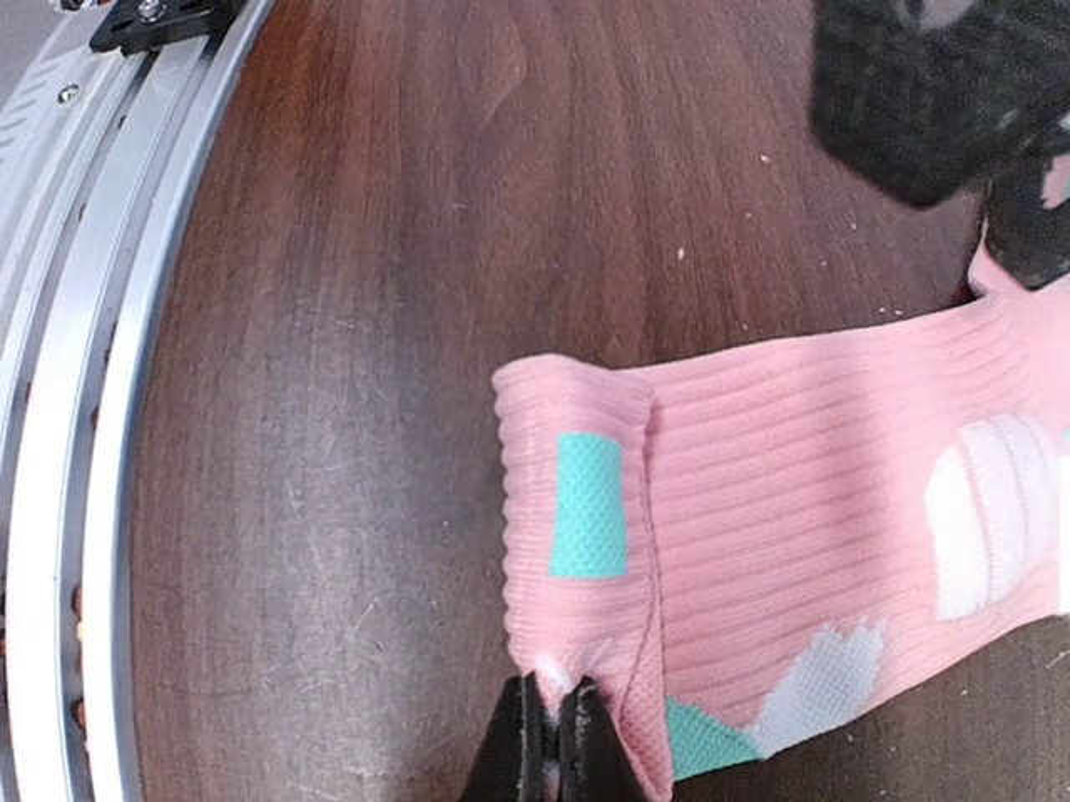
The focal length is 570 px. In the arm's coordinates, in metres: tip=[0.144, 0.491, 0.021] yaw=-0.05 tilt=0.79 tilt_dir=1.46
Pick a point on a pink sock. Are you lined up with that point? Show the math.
Pink sock: at (763, 535)
Spot straight below the gripper: (550, 694)
Gap right in the image ≈ 0.044 m
Gap up in the image ≈ 0.029 m
Image right, in the arm's axes = (cos(yaw), sin(yaw)) = (cos(-0.05), sin(-0.05)) = (0.999, -0.050)
Image up, in the arm's axes = (-sin(yaw), cos(yaw)) = (0.050, 0.999)
Move = gap right * image right + gap up * image up = 0.044 * (0.999, -0.050) + 0.029 * (0.050, 0.999) = (0.045, 0.027) m
Target = tip + move = (0.144, 0.491) + (0.045, 0.027) = (0.189, 0.518) m
Distance to move = sqrt(0.045^2 + 0.027^2) = 0.052 m
Lined up (within 0.02 m)? 0.052 >= 0.02, so no
